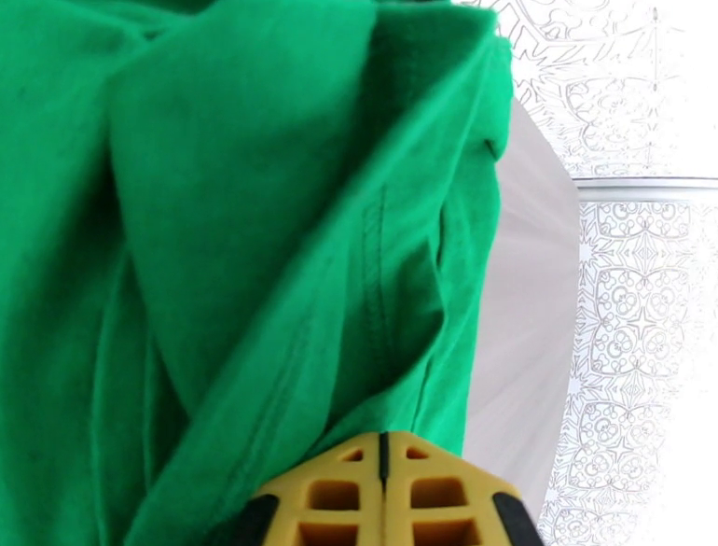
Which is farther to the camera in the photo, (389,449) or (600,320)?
(600,320)

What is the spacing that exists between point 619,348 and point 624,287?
3.63 inches

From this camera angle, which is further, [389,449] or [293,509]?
[389,449]

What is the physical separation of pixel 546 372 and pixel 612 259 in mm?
274

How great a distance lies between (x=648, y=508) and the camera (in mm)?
423

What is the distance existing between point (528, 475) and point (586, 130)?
1.138 feet

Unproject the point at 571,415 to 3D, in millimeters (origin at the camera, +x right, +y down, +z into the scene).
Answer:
(336, 229, 524)

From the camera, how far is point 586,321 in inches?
20.29

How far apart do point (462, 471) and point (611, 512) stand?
2.267 feet

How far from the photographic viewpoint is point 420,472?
0.069 m

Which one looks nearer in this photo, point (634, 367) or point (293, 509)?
point (293, 509)

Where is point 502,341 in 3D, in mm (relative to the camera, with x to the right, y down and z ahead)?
(84, 40, 217)

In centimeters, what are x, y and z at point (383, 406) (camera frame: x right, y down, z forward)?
(0.6, 3.2, 9.1)

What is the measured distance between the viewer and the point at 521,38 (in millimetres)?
179

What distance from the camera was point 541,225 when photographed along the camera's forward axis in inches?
11.49

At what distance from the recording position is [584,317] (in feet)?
1.698

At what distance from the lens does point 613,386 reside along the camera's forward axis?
1.597 feet

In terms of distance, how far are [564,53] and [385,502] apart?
245 millimetres

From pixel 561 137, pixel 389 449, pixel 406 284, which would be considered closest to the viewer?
pixel 389 449

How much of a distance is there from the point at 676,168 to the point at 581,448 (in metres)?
0.449

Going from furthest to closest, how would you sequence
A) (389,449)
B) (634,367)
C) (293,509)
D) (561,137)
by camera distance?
(634,367) → (561,137) → (389,449) → (293,509)

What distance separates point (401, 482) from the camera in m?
0.066

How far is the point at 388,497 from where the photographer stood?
0.062m
